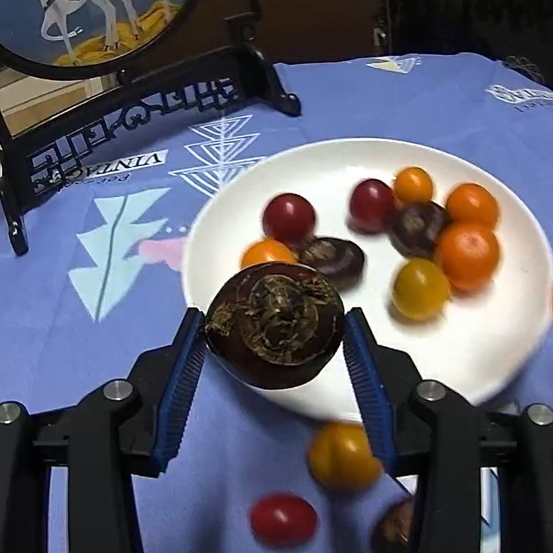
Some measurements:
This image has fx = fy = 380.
### In this image, is the dark brown fruit near (x=274, y=324) narrower than 8 cm?
Yep

### Which one's further back, the dark brown fruit near (x=274, y=324) or the white plate near (x=496, y=349)?
That's the white plate.

